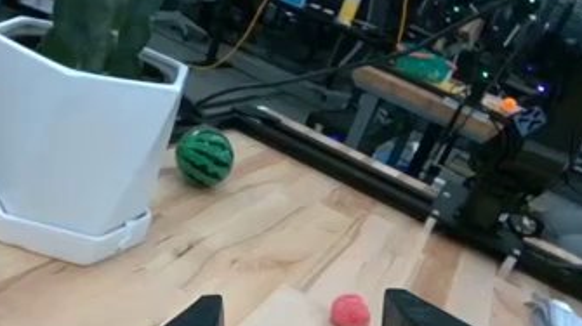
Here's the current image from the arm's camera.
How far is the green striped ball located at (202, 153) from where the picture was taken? It's roughly 22.7 inches from the lens.
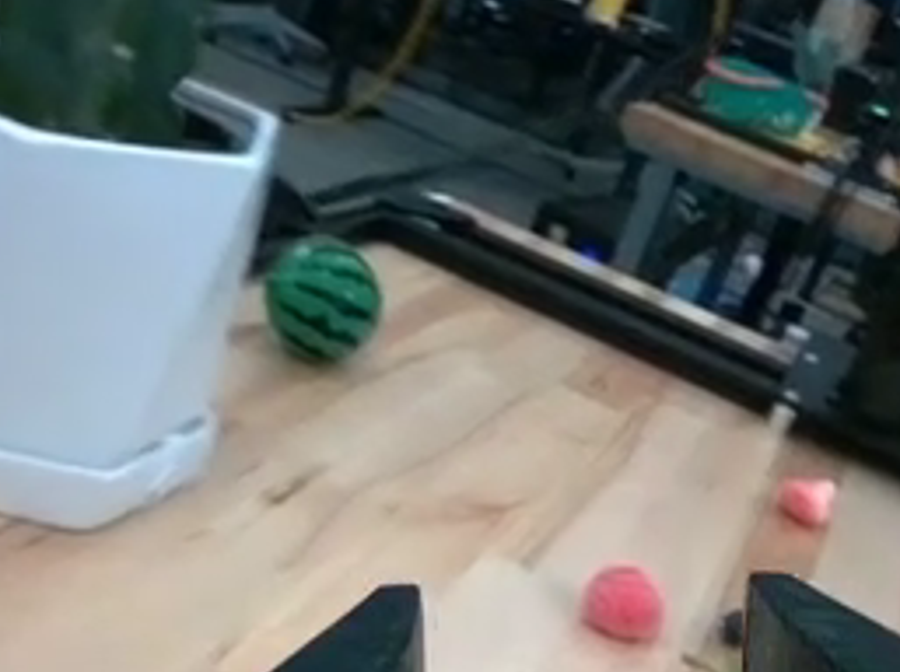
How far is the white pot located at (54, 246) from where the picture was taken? It's roughly 13.7 inches from the lens.
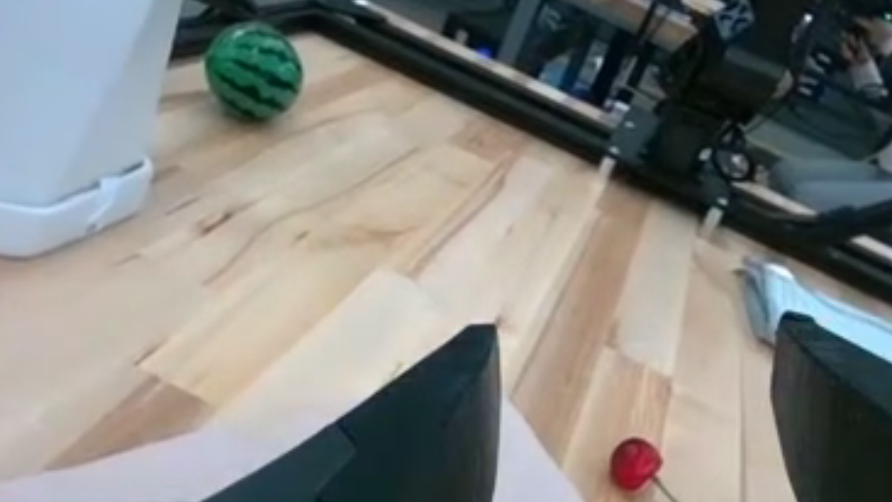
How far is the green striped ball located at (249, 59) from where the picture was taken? It's roughly 20.0 inches from the lens.
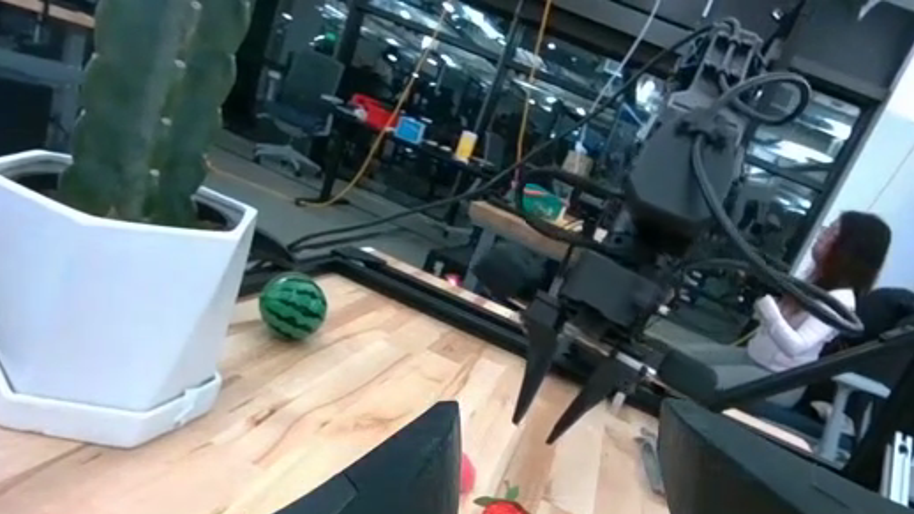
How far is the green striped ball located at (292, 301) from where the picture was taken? It's roughly 20.8 inches from the lens.
